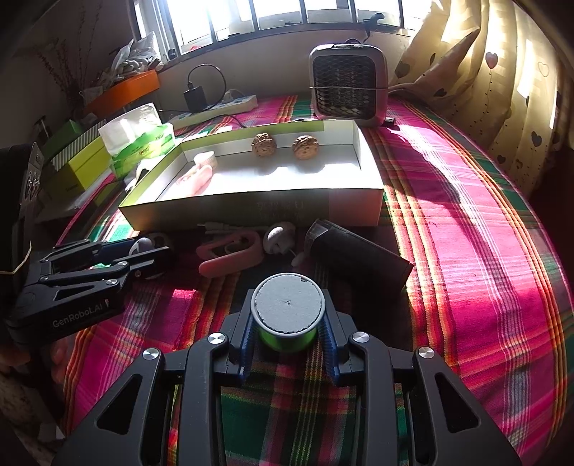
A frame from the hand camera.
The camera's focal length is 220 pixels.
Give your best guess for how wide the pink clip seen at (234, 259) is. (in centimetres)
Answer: 2.6
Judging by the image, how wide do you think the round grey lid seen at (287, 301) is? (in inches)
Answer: 1.2
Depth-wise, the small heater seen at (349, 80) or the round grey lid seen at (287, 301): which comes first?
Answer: round grey lid
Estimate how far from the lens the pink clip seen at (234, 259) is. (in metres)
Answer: 0.142
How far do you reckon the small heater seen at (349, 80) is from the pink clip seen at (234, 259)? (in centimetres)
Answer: 28.3
